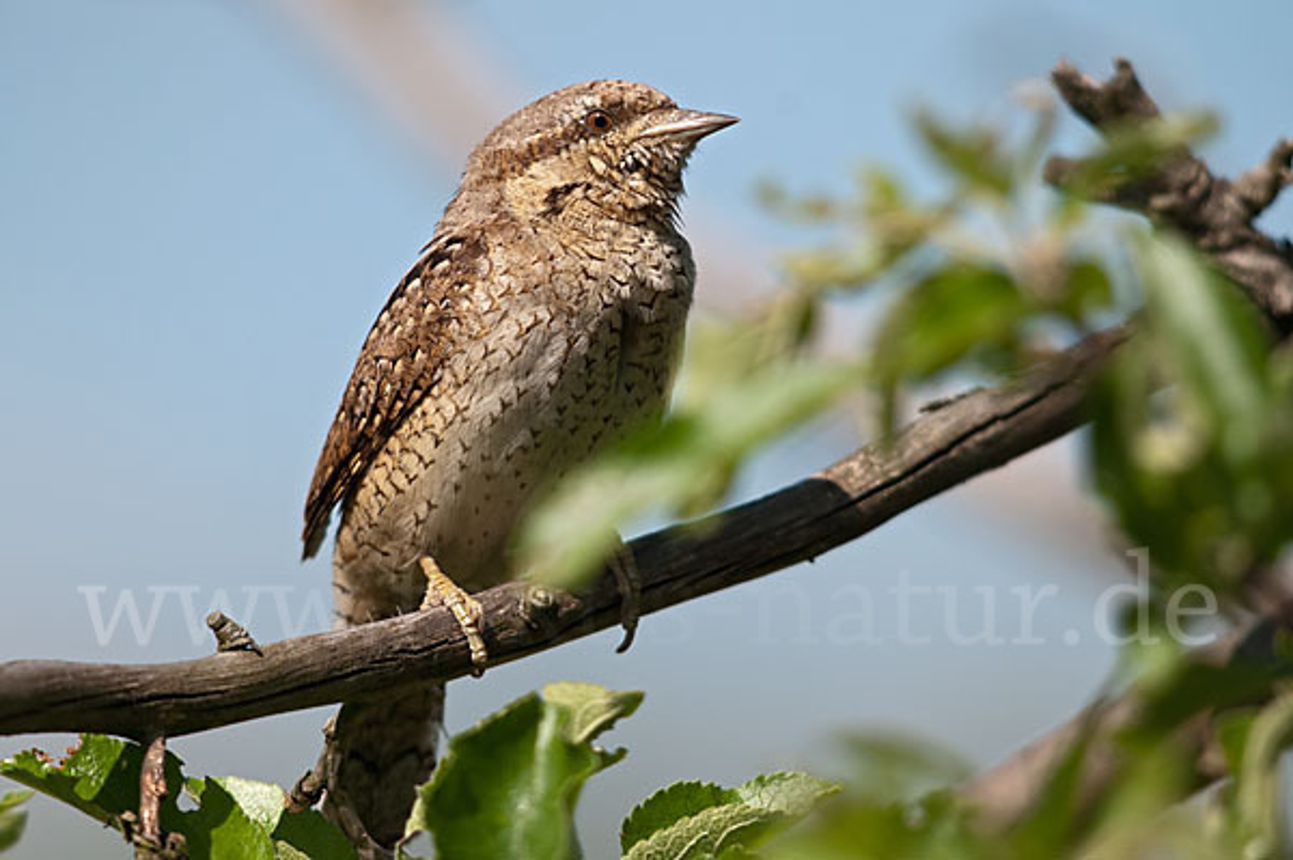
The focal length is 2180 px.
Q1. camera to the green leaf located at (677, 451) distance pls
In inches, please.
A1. I'd say 12.3 inches.

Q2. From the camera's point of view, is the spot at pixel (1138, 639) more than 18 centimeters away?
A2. Yes

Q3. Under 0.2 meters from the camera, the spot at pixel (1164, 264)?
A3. No

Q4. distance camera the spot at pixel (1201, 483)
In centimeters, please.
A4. 30.3 centimeters, roughly.

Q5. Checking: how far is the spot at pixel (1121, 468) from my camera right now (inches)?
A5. Its depth is about 12.0 inches.

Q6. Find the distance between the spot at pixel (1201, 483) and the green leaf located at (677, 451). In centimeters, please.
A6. Around 7.3 centimeters, point to point.

